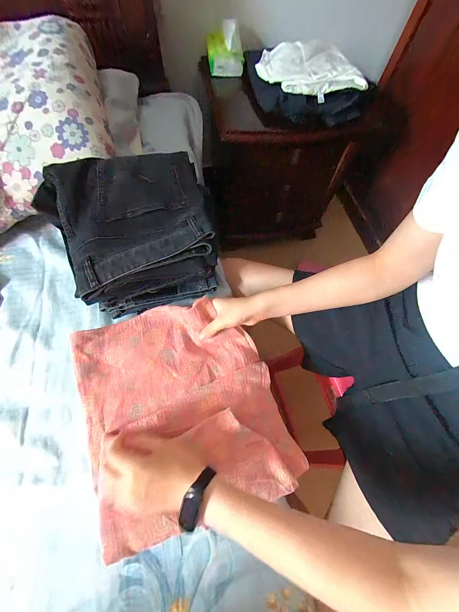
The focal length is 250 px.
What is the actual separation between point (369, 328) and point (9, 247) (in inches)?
28.58

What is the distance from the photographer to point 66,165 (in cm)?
43.7

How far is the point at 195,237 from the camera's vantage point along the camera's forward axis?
15.59 inches

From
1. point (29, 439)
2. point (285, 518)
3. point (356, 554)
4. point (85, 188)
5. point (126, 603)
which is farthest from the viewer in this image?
point (85, 188)

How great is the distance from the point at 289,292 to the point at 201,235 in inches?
6.53

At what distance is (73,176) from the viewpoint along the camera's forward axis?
17.05 inches

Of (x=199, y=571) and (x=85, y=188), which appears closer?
(x=199, y=571)

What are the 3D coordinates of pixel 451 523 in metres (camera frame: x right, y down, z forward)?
(0.301, 0.295, 0.335)

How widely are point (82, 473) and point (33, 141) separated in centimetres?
56.5

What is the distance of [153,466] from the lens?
28.7 centimetres

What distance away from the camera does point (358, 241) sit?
1.02 metres

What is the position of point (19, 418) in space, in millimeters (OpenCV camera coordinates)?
(-332, 178, 391)

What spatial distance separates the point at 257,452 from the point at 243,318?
0.20m

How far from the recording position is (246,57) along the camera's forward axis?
0.74 metres

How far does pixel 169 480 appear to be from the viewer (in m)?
0.28

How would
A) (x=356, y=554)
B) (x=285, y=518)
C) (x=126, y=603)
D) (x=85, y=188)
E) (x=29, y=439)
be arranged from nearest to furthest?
(x=356, y=554) → (x=285, y=518) → (x=126, y=603) → (x=29, y=439) → (x=85, y=188)

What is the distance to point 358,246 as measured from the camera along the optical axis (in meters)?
1.03

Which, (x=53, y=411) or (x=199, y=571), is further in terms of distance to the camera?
(x=53, y=411)

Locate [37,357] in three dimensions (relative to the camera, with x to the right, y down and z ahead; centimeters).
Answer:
(-33.4, 9.0, 43.2)

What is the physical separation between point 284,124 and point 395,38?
0.61 metres

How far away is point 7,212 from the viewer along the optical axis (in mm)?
470

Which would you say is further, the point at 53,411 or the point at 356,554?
the point at 53,411

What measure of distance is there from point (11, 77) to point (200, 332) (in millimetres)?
580
